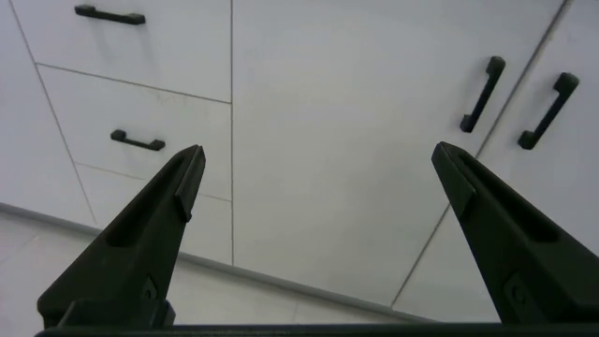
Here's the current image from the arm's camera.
Prompt: i need the depth for the spot at pixel (209, 64)
Response: The depth is 45.4 centimeters.

Prompt: How much is the distance from the spot at pixel (396, 58) to the spot at pixel (209, 64)?
Response: It comes to 26.6 centimeters.

Prompt: I want the one farther from the camera, the spot at pixel (265, 263) or the spot at pixel (396, 58).
Response: The spot at pixel (265, 263) is the farther one.

Prompt: What distance separates the spot at pixel (306, 296) from the camera?
Response: Roughly 78.3 centimeters from the viewpoint.

Prompt: What margin of depth does the spot at pixel (378, 31) have over the spot at pixel (110, 281)?
Response: About 31.7 centimeters.

